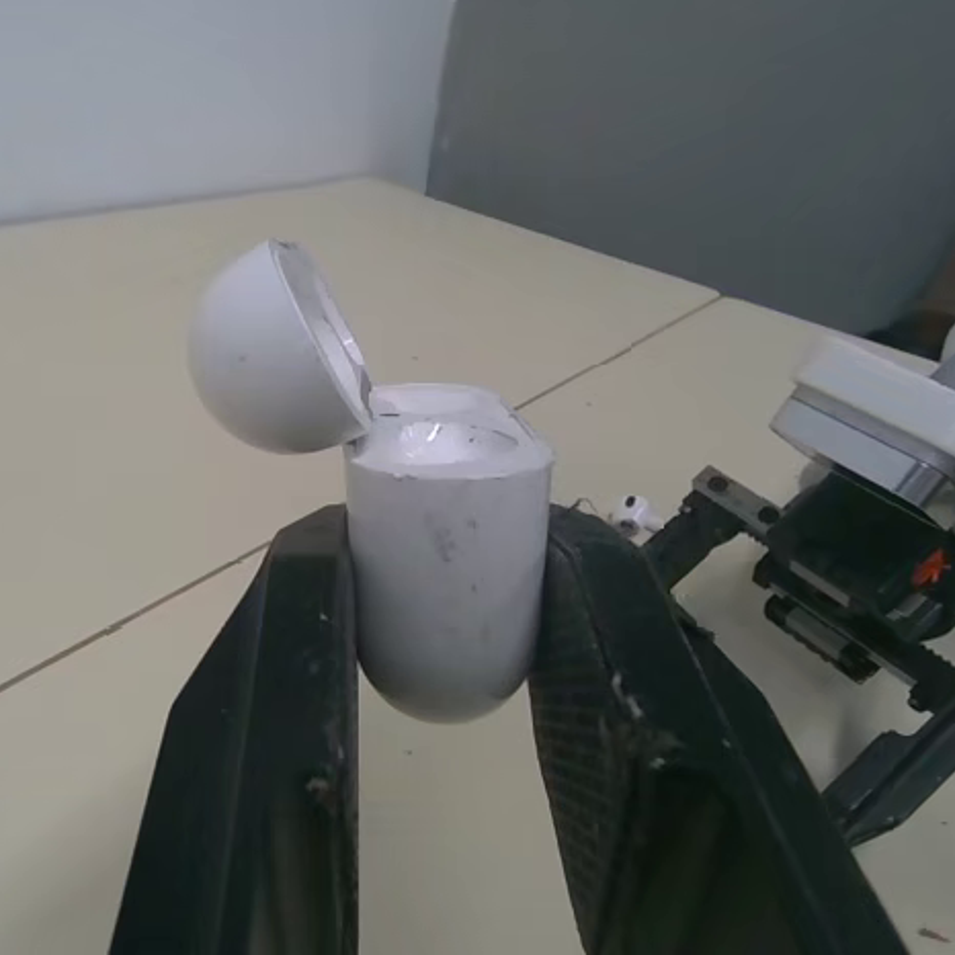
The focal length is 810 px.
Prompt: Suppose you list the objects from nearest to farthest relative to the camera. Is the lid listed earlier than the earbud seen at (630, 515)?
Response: yes

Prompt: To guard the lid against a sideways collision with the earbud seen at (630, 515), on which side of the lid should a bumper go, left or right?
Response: right

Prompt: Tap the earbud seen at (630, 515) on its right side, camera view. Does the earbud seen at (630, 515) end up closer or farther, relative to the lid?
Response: closer

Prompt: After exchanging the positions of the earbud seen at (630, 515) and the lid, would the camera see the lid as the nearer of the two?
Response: no

